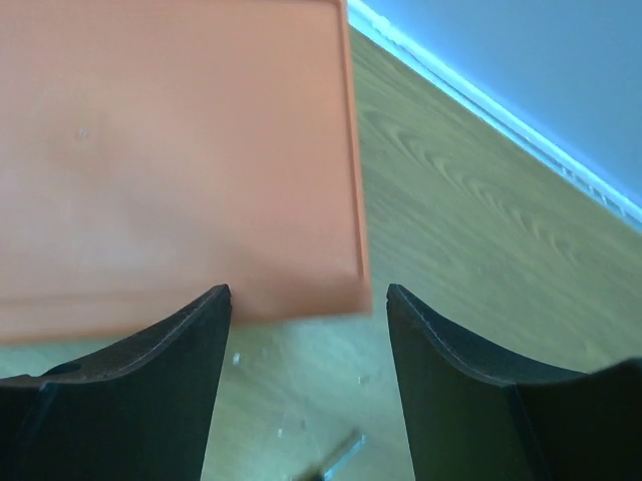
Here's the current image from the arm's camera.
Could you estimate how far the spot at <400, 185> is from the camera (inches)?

About 13.5 in

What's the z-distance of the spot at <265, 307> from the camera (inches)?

About 6.4 in

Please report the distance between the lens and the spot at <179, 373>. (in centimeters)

About 9.8 cm

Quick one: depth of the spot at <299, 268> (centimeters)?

About 16.7 cm

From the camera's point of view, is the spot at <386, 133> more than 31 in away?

No

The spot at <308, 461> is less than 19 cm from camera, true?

No

